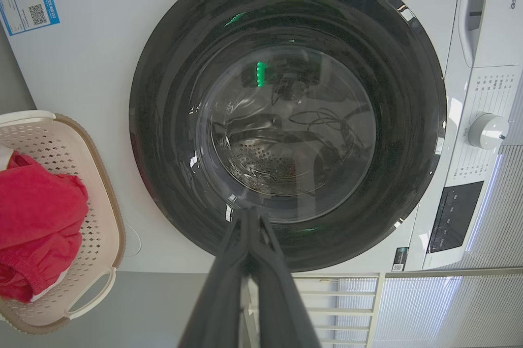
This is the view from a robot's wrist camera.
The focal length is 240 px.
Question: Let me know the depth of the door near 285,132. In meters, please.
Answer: 0.397

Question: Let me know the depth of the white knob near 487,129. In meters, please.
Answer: 0.316

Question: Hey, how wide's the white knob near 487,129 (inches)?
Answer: 1.9

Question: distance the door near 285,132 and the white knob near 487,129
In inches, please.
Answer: 11.1

